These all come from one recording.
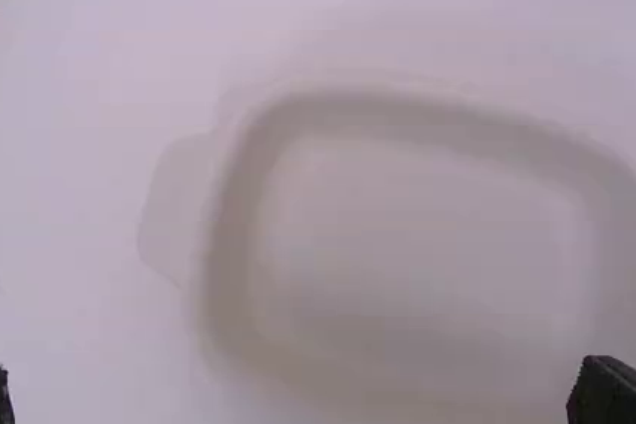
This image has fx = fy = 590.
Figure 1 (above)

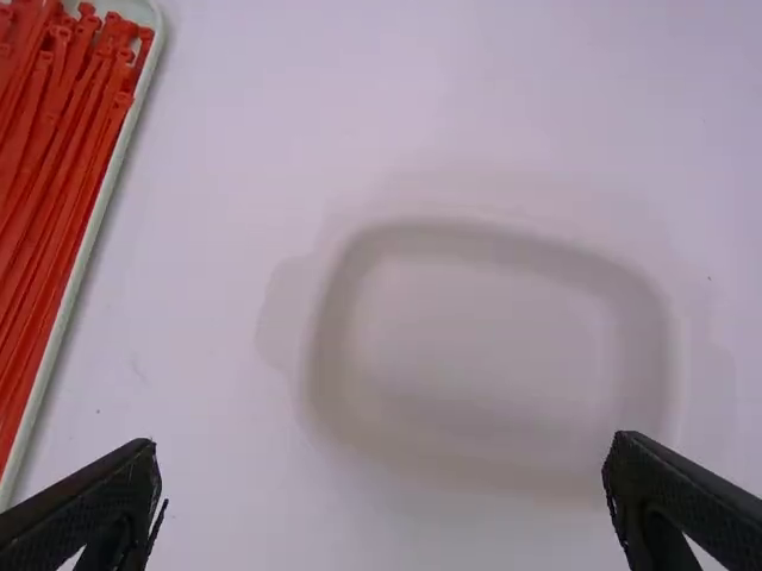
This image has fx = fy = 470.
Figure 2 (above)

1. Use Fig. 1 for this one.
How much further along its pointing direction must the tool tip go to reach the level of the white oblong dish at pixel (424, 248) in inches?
Along the tool axis, the white oblong dish at pixel (424, 248) sits beyond the tool tip by 6.3 inches.
